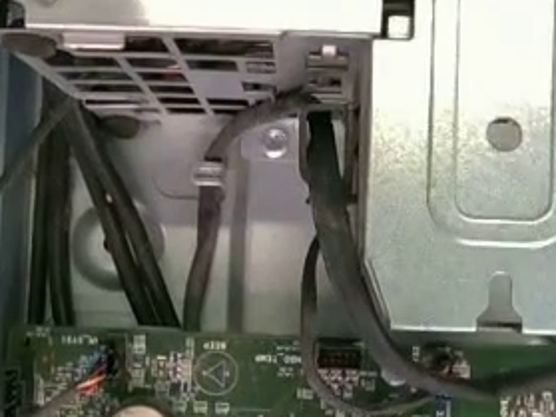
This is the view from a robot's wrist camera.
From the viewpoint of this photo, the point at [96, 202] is 235 mm away.
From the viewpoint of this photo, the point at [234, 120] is 227 mm away.
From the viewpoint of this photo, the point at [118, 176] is 236 mm away.
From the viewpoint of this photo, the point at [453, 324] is 141 mm away.
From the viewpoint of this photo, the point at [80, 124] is 229 mm away.
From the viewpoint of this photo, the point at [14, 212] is 232 mm away.
